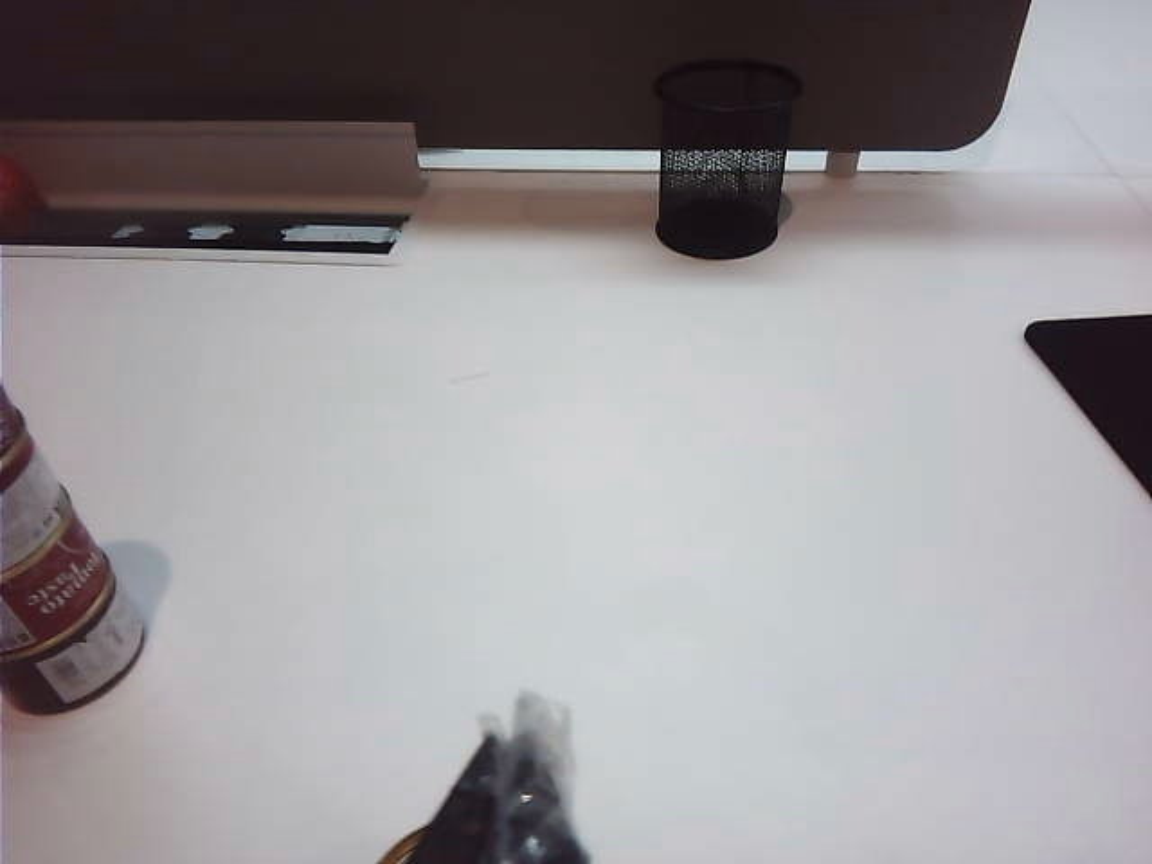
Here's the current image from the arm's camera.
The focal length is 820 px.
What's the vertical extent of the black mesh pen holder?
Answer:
Roughly 9.8 cm.
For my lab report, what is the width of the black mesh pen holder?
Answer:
Roughly 7.7 cm.
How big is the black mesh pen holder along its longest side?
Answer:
Roughly 12.8 cm.
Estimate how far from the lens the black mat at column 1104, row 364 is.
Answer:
Roughly 43.9 cm.
